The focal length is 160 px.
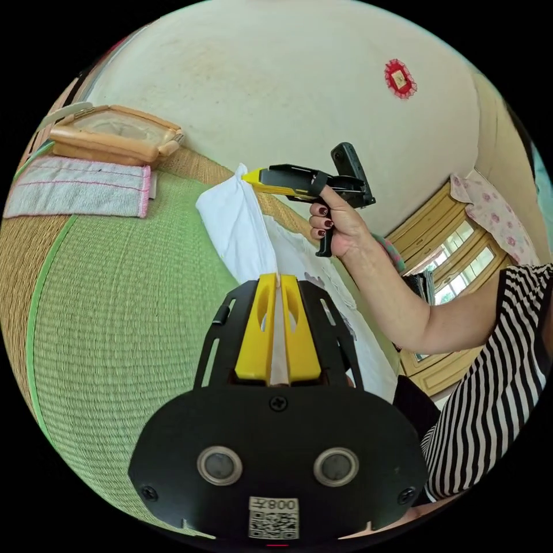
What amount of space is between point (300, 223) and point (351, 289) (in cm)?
50.8

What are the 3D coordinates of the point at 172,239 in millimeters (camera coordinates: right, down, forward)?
(-192, -75, 255)

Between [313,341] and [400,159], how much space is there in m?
1.68

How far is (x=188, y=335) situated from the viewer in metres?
0.19

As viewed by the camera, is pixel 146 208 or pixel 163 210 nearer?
pixel 146 208

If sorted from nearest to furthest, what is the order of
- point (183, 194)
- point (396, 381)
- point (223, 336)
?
point (223, 336) < point (183, 194) < point (396, 381)

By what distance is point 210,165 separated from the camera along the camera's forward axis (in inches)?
22.74

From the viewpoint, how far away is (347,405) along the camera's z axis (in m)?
0.04

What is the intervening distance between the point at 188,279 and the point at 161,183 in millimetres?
297

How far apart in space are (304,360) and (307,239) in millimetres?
834

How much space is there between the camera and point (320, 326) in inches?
3.23

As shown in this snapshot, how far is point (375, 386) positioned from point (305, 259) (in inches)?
21.03

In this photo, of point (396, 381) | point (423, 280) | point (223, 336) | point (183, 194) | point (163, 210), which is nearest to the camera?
point (223, 336)

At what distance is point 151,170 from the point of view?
29.6 cm

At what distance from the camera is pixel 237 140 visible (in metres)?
0.58

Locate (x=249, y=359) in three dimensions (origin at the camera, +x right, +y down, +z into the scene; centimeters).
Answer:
(-1.2, 3.5, 6.6)

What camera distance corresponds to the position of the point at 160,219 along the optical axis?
25.4 cm

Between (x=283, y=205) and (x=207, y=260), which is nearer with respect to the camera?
(x=207, y=260)

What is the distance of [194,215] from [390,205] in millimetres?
1854

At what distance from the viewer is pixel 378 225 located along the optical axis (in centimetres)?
161.0

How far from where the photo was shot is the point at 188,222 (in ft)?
1.01

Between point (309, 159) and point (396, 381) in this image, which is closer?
point (396, 381)

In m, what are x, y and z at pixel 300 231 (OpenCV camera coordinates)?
(0.122, -0.263, 0.856)
